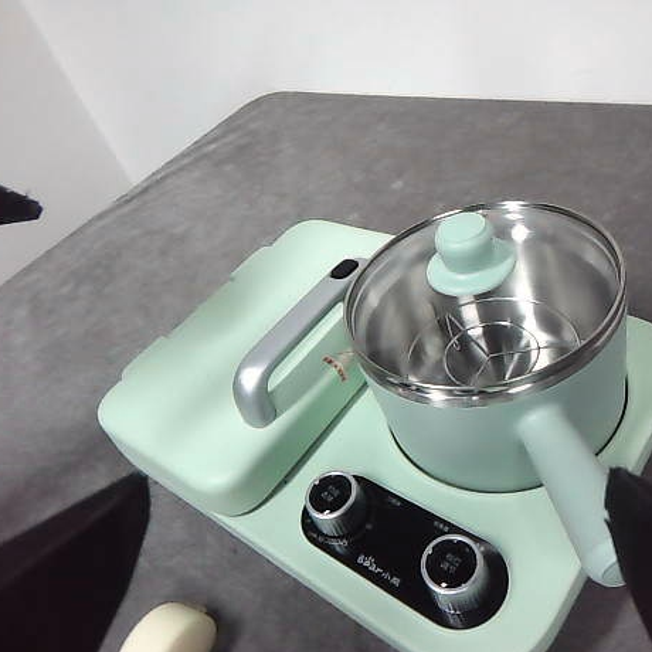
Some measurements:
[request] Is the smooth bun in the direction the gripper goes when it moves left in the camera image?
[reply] Yes
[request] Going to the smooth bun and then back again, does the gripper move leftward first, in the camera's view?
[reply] Yes
